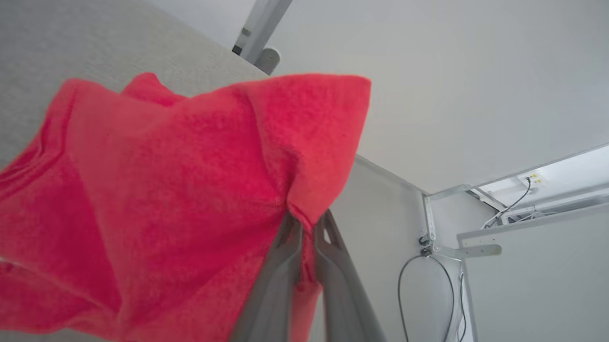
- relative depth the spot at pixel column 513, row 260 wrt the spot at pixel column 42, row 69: 420mm
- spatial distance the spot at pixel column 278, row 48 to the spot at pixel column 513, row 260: 799mm
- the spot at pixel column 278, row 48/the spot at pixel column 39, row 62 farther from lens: The spot at pixel column 278, row 48
